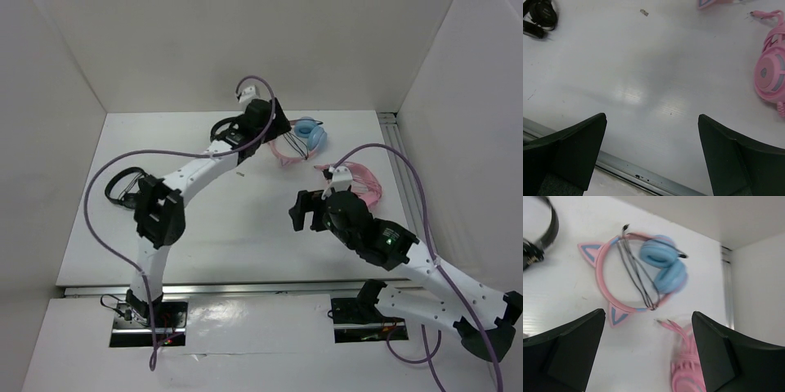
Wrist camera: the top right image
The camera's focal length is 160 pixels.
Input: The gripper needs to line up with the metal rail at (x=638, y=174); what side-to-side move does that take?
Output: left 3.8 cm
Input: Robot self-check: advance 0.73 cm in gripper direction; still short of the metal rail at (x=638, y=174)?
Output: yes
